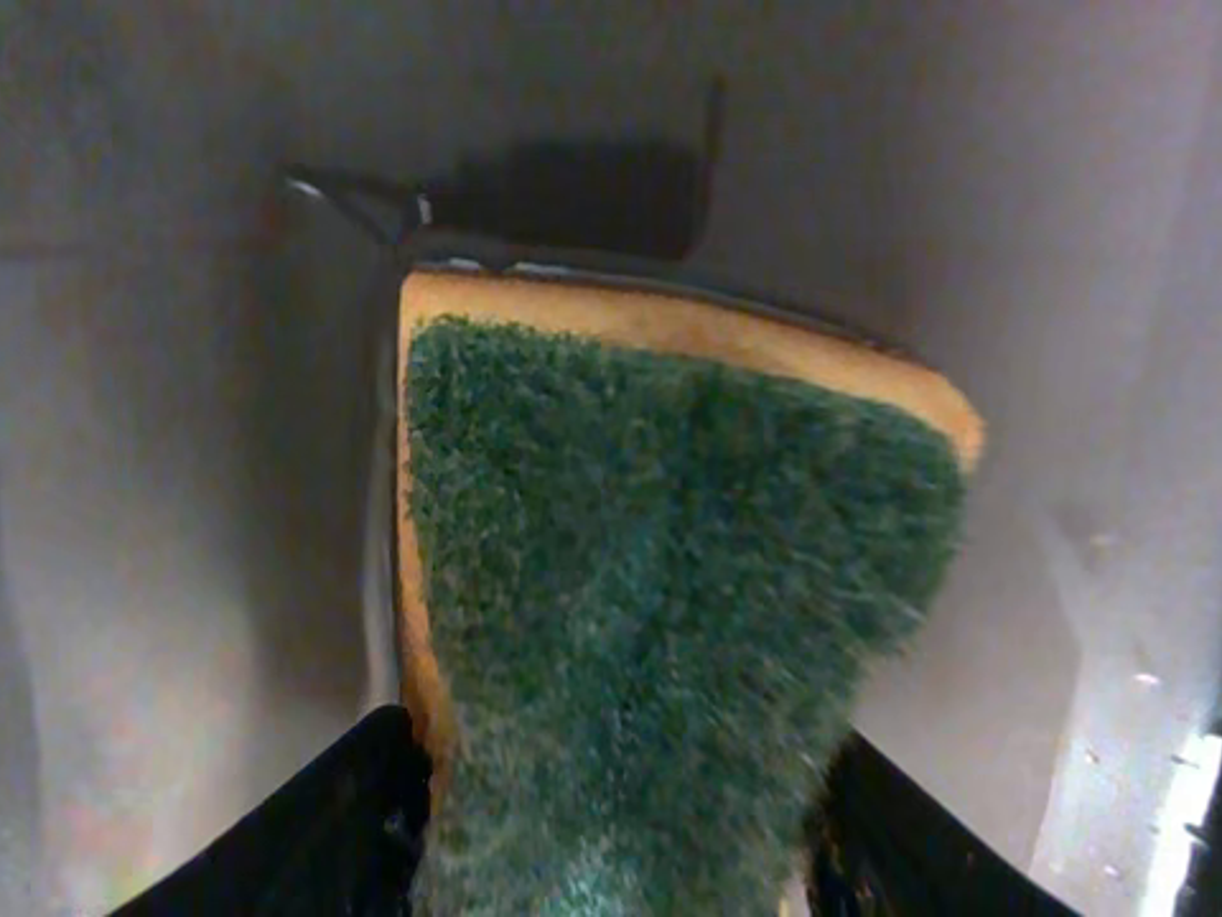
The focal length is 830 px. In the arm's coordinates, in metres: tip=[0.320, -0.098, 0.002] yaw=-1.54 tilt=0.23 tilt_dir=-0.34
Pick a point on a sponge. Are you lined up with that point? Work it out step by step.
Sponge: pixel (653, 587)
Where the gripper would land: (598, 752)
Error right in the picture ≈ 0.005 m
Error up in the picture ≈ 0.025 m
Picture right, in the arm's axes = (cos(yaw), sin(yaw)) = (cos(-1.54), sin(-1.54)) = (0.031, -1.000)
Picture up, in the arm's axes = (-sin(yaw), cos(yaw)) = (1.000, 0.031)
Move = error right × picture right + error up × picture up = 0.005 × (0.031, -1.000) + 0.025 × (1.000, 0.031) = (0.025, -0.004) m
Goal = tip + move = (0.320, -0.098) + (0.025, -0.004) = (0.345, -0.102) m
Distance to move = √(0.025² + (-0.004)²) = 0.025 m
Lined up (within 0.02 m)? 0.025 ≥ 0.02, so no
